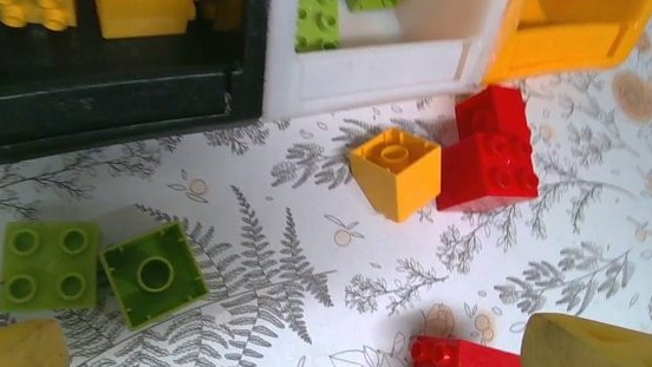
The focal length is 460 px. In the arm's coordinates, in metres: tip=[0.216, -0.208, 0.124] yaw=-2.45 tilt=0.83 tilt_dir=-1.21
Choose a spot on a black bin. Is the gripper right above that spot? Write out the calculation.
Black bin: pixel (80, 110)
Spot straight below the gripper: (203, 331)
Offset right in the image ≈ -0.055 m
Offset up in the image ≈ 0.075 m
Image right, in the arm's axes = (cos(yaw), sin(yaw)) = (cos(-2.45), sin(-2.45)) = (-0.770, -0.638)
Image up, in the arm's axes = (-sin(yaw), cos(yaw)) = (0.638, -0.770)
Move = offset right × image right + offset up × image up = -0.055 × (-0.770, -0.638) + 0.075 × (0.638, -0.770) = (0.090, -0.023) m
Goal = tip + move = (0.216, -0.208) + (0.090, -0.023) = (0.306, -0.231) m
Length of the move = √(0.090² + (-0.023)²) = 0.093 m
Lined up (within 0.02 m)? 0.093 ≥ 0.02, so no
